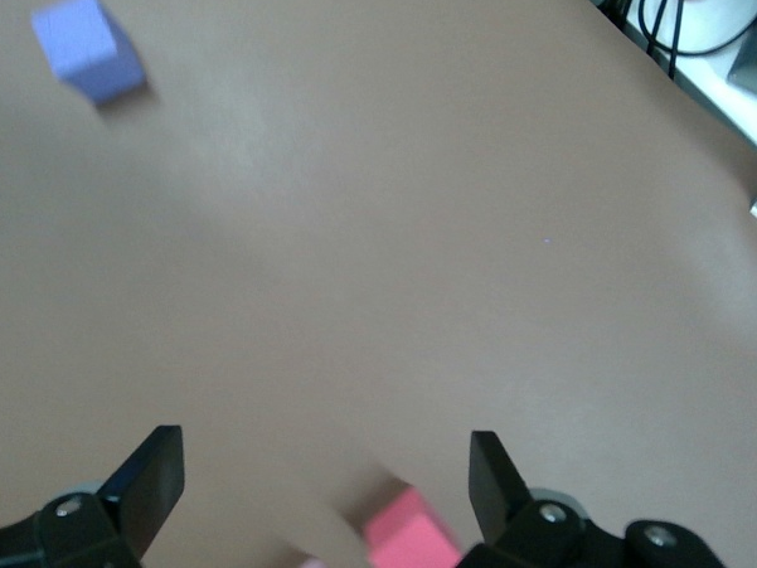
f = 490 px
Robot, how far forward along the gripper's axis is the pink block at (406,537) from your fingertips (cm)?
21.7
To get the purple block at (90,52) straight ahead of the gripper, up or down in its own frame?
up
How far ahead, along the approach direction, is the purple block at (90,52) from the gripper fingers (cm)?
28.1
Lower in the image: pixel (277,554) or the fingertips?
pixel (277,554)
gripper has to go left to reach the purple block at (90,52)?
yes
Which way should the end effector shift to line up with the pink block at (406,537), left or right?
right
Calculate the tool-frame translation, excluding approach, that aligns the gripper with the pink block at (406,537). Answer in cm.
right: 4.9, down: 17.4
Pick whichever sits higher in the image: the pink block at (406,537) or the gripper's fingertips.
the gripper's fingertips
